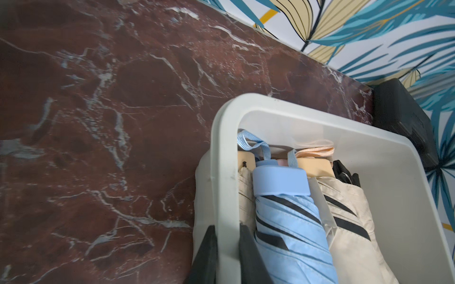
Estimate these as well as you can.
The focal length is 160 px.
(1) left/right distance from the fingertips to the storage box at (378, 154)
A) 0.201 m to the right
B) 0.201 m to the left
Solution: A)
(2) Would moving the gripper 0.2 m in its pointing direction leave it still before the storage box at (378, 154)?
A) Yes
B) No
Solution: B)
